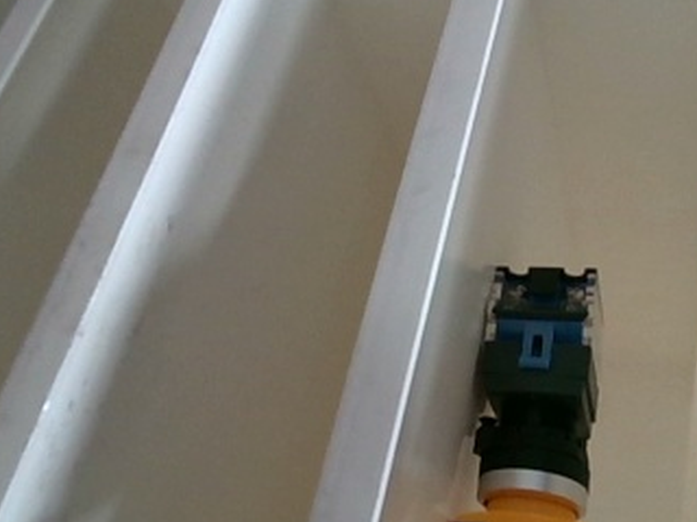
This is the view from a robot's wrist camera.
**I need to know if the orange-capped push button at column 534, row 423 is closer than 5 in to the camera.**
No.

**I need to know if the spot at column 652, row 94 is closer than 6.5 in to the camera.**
No.

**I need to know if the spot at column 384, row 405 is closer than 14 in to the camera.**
Yes.

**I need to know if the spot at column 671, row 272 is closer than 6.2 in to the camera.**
No.

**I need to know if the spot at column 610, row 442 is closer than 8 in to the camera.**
No.

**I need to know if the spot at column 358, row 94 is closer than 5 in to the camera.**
No.

